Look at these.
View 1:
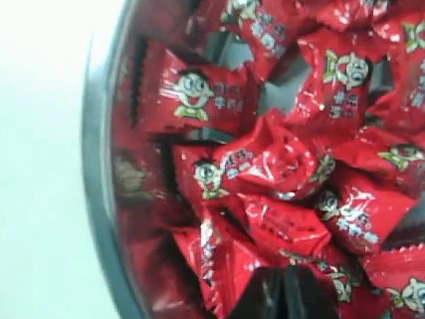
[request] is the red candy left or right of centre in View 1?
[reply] Right
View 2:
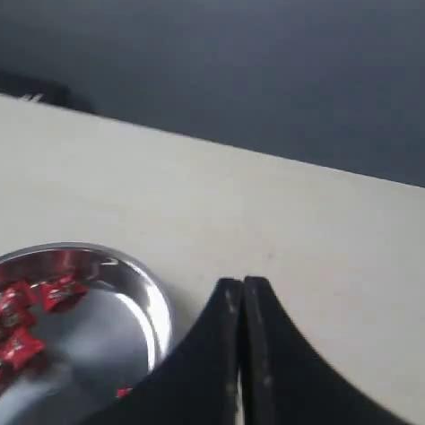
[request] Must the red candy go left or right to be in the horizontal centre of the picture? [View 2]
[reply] Right
